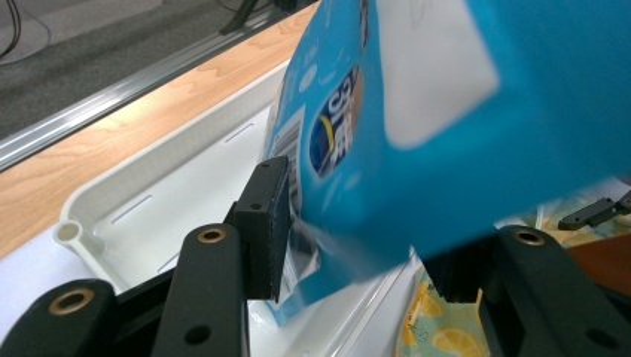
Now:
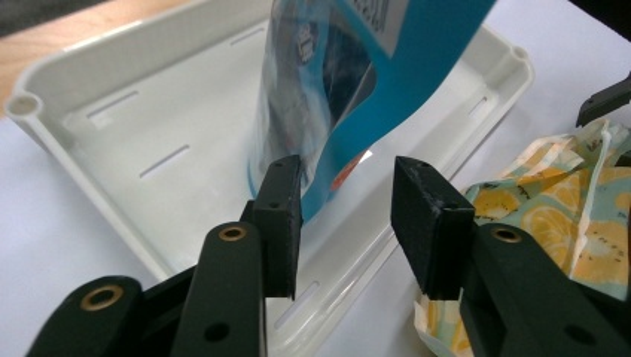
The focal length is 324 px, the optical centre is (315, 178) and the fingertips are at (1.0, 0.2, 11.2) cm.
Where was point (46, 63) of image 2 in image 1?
[84, 191]
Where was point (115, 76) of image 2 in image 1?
[133, 185]
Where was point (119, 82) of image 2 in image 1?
[137, 189]
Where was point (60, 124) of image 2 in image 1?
[92, 235]
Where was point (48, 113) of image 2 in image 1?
[85, 232]
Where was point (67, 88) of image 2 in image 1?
[97, 203]
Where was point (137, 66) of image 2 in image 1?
[150, 173]
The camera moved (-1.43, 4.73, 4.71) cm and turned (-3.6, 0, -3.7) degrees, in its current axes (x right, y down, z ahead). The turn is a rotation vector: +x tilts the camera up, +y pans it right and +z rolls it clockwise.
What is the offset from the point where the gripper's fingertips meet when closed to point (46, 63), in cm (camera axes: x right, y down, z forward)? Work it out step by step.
Match in image 1: (84, 191)
Lens distortion: small
With the camera's turn undone = (84, 191) rotated by (3.6, 0, 3.7) degrees = (84, 156)
Shift in y = 156 − 63 = 93 px
Pixels from centre = 156 − 178 = -22 px
Depth = (focal length × move down − pixels from centre × move ahead) / shift = (324 × 4.73 − (-22) × 4.71) / 93 = (1532.52 − (-103.62)) / 93 = 1636.14 / 93 = 17.6 cm
Right of the camera ≈ -14.8 cm
Down from the camera ≈ -6.3 cm
From the fingertips = (right, down, depth) − fingertips = (-14.8, -6.3, 17.6) − (1.0, 0.2, 11.2) = (-15.8, -6.5, 6.4) cm
Between the fingers? no
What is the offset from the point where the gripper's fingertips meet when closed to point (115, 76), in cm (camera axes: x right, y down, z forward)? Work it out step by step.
Match in image 1: (133, 185)
Lens distortion: small
With the camera's turn undone = (133, 185) rotated by (3.6, 0, 3.7) degrees = (133, 153)
Shift in y = 153 − 76 = 77 px
Pixels from centre = 153 − 178 = -25 px
Depth = (focal length × move down − pixels from centre × move ahead) / shift = (324 × 4.73 − (-25) × 4.71) / 77 = (1532.52 − (-117.75)) / 77 = 1650.27 / 77 = 21.4 cm
Right of the camera = (x − centre x) × depth / focal length = (115 − 315) × 21.4 / 324 = -13.2 cm
Down from the camera = (y − centre y) × depth / focal length = (76 − 178) × 21.4 / 324 = -6.7 cm
From the fingertips = (right, down, depth) − fingertips = (-13.2, -6.7, 21.4) − (1.0, 0.2, 11.2) = (-14.2, -6.9, 10.2) cm
Between the fingers? no
